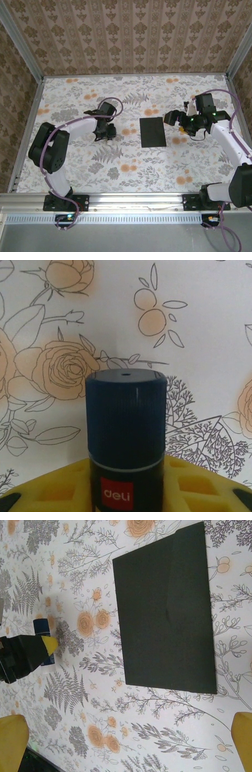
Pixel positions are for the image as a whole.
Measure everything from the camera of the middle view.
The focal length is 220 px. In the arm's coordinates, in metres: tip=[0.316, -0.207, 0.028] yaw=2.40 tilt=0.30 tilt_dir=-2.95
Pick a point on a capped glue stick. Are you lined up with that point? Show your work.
Capped glue stick: pixel (126, 432)
Going straight down, the gripper lands at: (126, 467)
Gap right in the image ≈ -0.005 m
Gap up in the image ≈ 0.029 m
Image right, in the arm's axes = (cos(yaw), sin(yaw)) = (cos(2.40), sin(2.40)) = (-0.737, 0.675)
Image up, in the arm's axes = (-sin(yaw), cos(yaw)) = (-0.675, -0.737)
Move = gap right · image right + gap up · image up = -0.005 · (-0.737, 0.675) + 0.029 · (-0.675, -0.737) = (-0.016, -0.025) m
New position = tip + move = (0.316, -0.207) + (-0.016, -0.025) = (0.300, -0.232) m
Distance to move = √((-0.016)² + (-0.025)²) = 0.030 m
Lined up (within 0.02 m)? 0.030 ≥ 0.02, so no
